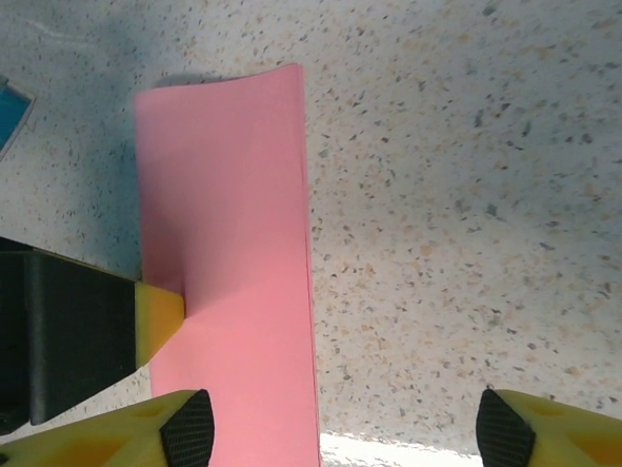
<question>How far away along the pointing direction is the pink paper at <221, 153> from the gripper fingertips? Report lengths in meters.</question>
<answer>Roughly 0.133 m.</answer>
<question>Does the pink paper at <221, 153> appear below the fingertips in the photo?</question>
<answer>No.</answer>
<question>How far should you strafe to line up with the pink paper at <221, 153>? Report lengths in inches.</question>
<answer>From here, 2.3 in left.</answer>
